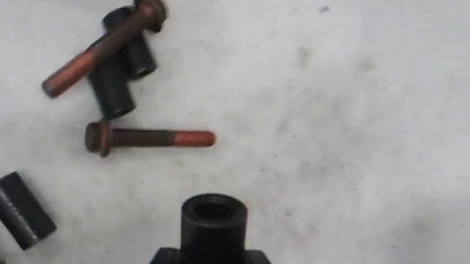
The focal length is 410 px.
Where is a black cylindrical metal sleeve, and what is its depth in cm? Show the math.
Position in the image: (210, 229)
Edge pixels: (183, 260), (244, 261)
Size in the image = √((244 − 183)² + (261 − 260)²) = 61 px
Real size ≈ 1.6 cm
Depth = focal length × real size ÷ size in the image = 410 × 1.6 ÷ 61 = 10.8 cm
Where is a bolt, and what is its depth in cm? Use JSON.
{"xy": [150, 13], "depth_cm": 19.9}
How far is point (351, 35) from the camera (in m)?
0.281
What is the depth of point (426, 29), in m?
0.311
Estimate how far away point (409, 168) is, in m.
0.300
